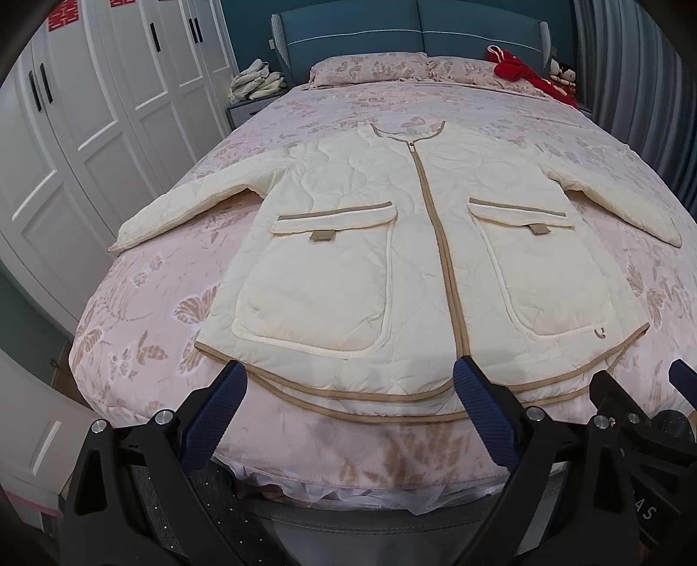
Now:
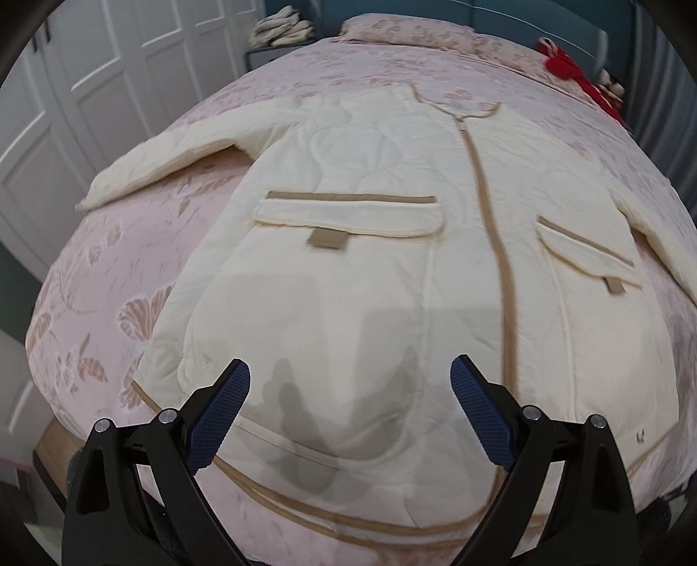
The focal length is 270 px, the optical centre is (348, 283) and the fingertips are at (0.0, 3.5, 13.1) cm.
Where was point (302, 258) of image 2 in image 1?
[308, 248]
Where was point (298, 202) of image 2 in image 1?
[300, 219]
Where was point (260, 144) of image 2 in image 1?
[266, 186]
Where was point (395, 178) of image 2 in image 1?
[363, 195]
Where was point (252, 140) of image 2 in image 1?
[260, 183]
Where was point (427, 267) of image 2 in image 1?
[387, 240]
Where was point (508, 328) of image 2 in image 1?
[446, 265]
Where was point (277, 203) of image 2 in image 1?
[286, 222]
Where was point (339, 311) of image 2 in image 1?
[334, 270]
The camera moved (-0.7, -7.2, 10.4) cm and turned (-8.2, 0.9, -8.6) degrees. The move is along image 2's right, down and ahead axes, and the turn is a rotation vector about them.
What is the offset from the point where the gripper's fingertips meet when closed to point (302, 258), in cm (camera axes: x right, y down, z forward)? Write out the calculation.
Same point in image 1: (308, 248)
Lens distortion: small
Without the rotation = (308, 248) rotated by (8.2, -0.9, 8.6) degrees = (311, 202)
Disparity in y = 202 - 258 = -56 px
Pixels from centre = 202 - 283 = -81 px
Depth = (focal length · move down - pixels from centre · move ahead) / disparity = (270 · (-7.2) - (-81) · 10.4) / (-56) = (-1944 - (-842.4)) / (-56) = -1101.6 / (-56) = 19.7 cm
Right of the camera = (x - centre x) · depth / focal length = (302 - 348) · 19.7 / 270 = -3.4 cm
Down from the camera = (y - centre y) · depth / focal length = (258 - 283) · 19.7 / 270 = -1.8 cm
Offset = (right, down, depth) - fingertips = (-3.4, -1.8, 19.7) - (0.0, 3.5, 13.1) = (-3.4, -5.3, 6.6) cm
Is that point where the fingertips would close? no
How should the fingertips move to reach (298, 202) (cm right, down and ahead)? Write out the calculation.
Same point in image 1: (300, 219)
Lens distortion: small
Without the rotation = (300, 219) rotated by (8.2, -0.9, 8.6) degrees = (307, 169)
Disparity in y = 169 - 202 = -33 px
Pixels from centre = 169 - 283 = -114 px
Depth = (focal length · move down - pixels from centre · move ahead) / disparity = (270 · (-7.2) - (-114) · 10.4) / (-33) = (-1944 - (-1185.6)) / (-33) = -758.4 / (-33) = 23.0 cm
Right of the camera ≈ -4.5 cm
Down from the camera ≈ -7.3 cm
Offset = (right, down, depth) - fingertips = (-4.5, -7.3, 23.0) - (0.0, 3.5, 13.1) = (-4.5, -10.8, 9.9) cm
Is that point where the fingertips would close? no
